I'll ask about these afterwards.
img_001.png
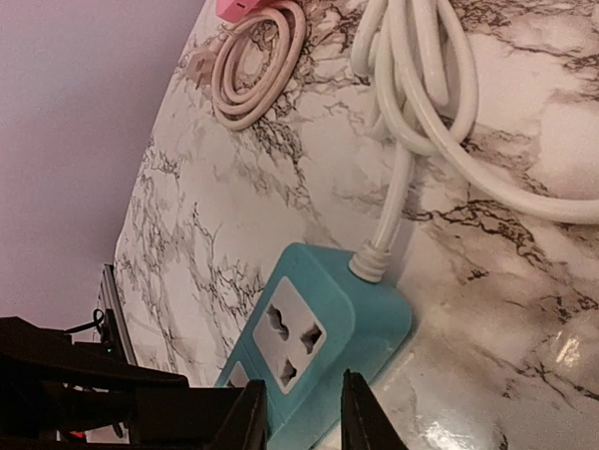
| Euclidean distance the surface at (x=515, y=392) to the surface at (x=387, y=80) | 0.12 metres |
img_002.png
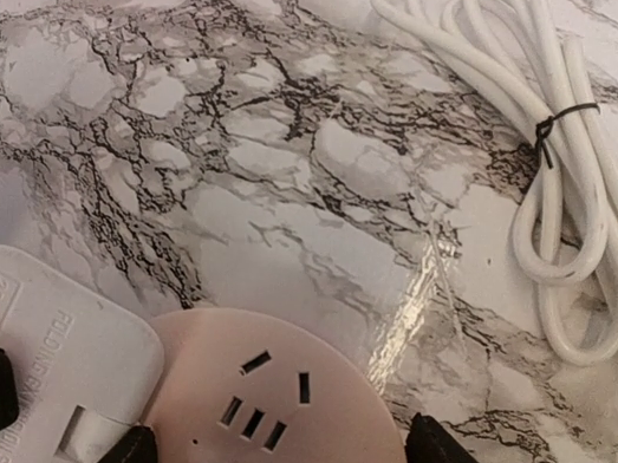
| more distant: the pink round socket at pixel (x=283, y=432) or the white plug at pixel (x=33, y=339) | the pink round socket |
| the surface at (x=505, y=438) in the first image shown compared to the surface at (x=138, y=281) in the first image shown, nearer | the surface at (x=505, y=438) in the first image shown |
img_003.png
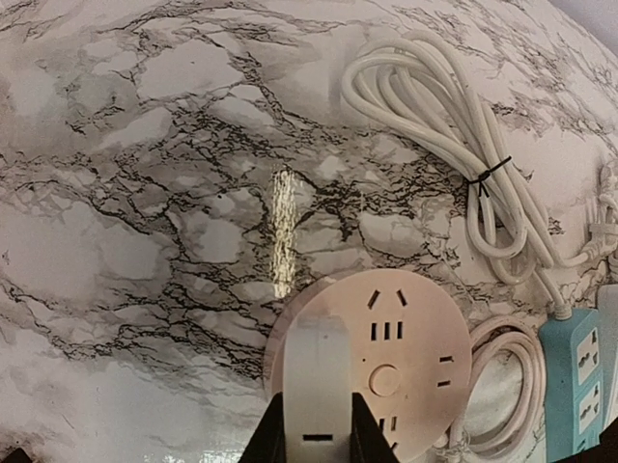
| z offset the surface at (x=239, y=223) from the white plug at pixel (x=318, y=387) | 0.08 metres |
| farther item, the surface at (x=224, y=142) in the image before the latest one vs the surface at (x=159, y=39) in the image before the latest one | the surface at (x=159, y=39) in the image before the latest one |
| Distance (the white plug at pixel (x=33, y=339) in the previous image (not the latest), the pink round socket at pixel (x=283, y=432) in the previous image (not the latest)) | 0.06 metres |
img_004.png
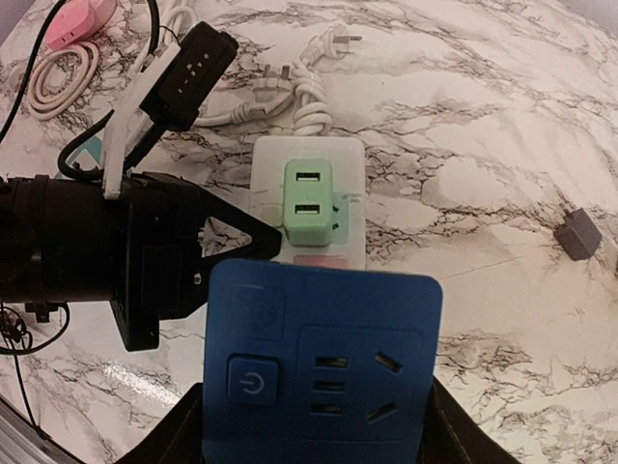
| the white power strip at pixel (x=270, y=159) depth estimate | 0.23 metres |
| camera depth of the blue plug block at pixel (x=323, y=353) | 0.08 metres |
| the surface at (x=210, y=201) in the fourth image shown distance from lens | 0.15 metres |
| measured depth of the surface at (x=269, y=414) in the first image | 0.12 metres |
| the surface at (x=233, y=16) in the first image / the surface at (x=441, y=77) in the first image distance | 0.19 metres |
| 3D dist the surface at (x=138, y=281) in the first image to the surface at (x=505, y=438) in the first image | 0.41 metres |
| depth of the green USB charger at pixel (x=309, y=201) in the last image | 0.17 metres |
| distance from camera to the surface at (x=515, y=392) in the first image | 0.09 metres |
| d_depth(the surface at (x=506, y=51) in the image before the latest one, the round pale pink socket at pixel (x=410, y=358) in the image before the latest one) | 0.09 metres |
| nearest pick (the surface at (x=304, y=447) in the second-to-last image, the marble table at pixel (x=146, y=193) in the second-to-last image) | the surface at (x=304, y=447) in the second-to-last image |
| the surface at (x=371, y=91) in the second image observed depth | 0.15 metres |
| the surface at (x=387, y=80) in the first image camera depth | 0.12 metres |
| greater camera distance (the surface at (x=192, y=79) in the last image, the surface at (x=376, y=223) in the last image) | the surface at (x=376, y=223) in the last image |
